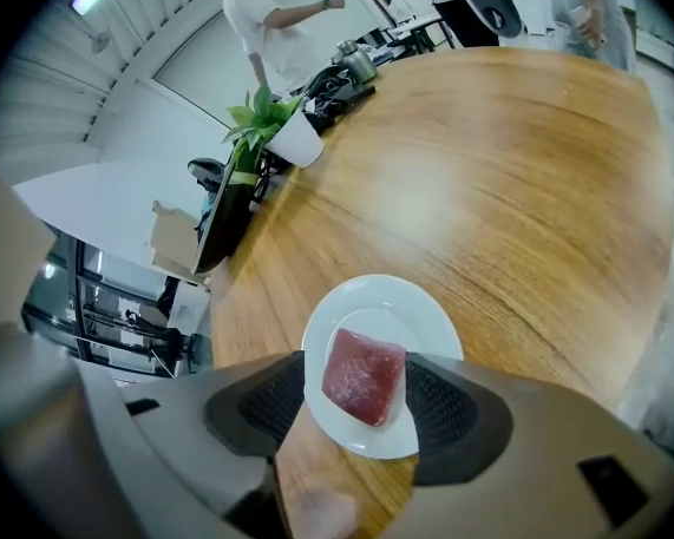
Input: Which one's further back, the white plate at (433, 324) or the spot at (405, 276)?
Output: the spot at (405, 276)
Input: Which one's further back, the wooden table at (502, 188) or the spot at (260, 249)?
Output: the spot at (260, 249)
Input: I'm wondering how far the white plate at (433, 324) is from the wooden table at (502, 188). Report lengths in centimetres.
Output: approximately 13.1 cm
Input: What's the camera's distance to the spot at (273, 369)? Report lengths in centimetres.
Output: approximately 6.9 cm
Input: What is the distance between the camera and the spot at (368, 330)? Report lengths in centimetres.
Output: approximately 14.9 cm
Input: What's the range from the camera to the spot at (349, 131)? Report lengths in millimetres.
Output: approximately 306 mm
